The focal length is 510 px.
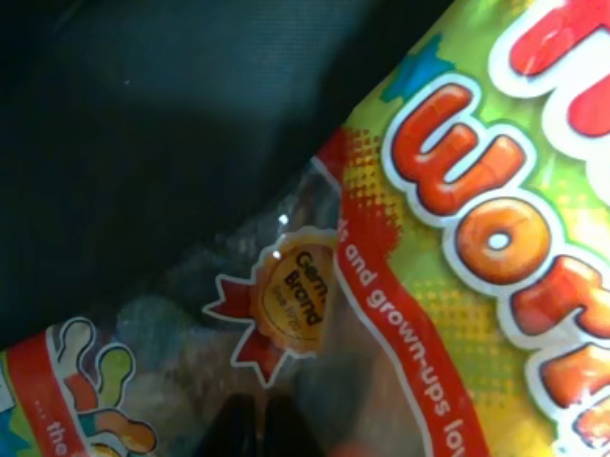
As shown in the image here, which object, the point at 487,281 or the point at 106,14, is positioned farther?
the point at 106,14

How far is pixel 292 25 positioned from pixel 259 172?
0.031 meters

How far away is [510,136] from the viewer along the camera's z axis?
78 millimetres

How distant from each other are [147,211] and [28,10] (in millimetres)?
48

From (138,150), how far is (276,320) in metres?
0.047

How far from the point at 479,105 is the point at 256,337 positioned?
0.056 m

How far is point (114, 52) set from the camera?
10.5 centimetres

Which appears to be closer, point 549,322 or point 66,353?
point 549,322

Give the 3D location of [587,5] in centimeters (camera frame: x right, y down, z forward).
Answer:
(3.9, -3.1, 7.4)

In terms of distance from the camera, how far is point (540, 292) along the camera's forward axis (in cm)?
7.5

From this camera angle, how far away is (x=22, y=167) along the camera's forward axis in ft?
0.345

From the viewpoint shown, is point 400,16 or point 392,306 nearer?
point 392,306

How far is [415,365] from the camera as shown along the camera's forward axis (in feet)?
0.270

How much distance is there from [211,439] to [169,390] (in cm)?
2.9

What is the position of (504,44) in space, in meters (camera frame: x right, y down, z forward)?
(0.030, -0.027, 0.079)

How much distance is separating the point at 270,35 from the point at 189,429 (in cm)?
8.2

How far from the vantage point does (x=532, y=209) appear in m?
0.077

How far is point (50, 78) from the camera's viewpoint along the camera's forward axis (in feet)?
0.344

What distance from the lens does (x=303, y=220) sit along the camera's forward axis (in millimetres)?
100

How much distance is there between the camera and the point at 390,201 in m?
0.087

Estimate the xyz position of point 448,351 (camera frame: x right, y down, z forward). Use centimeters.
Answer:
(2.2, 1.9, 8.0)
